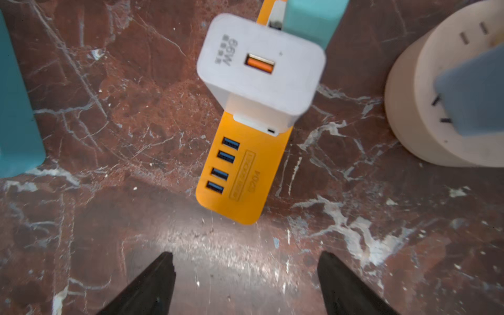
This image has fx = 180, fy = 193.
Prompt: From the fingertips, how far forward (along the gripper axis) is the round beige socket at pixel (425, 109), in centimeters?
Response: Roughly 5.5 cm ahead of the tips.

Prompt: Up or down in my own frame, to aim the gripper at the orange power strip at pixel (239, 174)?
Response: For pointing at the orange power strip at pixel (239, 174), the required vertical shift in the gripper's frame is up.

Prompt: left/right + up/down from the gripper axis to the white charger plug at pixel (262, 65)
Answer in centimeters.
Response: Move the gripper 0.6 cm to the right and 8.7 cm up.

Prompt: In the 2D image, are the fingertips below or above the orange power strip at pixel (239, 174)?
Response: The fingertips appear below the orange power strip at pixel (239, 174) in the 2D image.

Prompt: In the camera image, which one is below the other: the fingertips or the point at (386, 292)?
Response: The point at (386, 292) appears below the fingertips in the camera image.

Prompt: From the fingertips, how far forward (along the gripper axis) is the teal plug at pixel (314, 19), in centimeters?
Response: Roughly 3.5 cm ahead of the tips.

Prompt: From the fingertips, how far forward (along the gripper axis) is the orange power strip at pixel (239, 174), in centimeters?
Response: Roughly 4.4 cm ahead of the tips.

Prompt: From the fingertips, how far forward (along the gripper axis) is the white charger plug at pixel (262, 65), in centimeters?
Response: Roughly 2.0 cm ahead of the tips.

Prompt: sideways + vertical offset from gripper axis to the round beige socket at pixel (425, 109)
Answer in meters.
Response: The in-plane displacement from the gripper axis to the round beige socket at pixel (425, 109) amounts to 0.116 m to the right and 0.063 m up.

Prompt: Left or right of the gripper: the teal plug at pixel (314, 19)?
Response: That's right.

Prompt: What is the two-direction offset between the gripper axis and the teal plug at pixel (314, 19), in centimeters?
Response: In gripper coordinates, pointing the fingers straight at the teal plug at pixel (314, 19) calls for a shift of 3.0 cm to the right and 10.5 cm up.

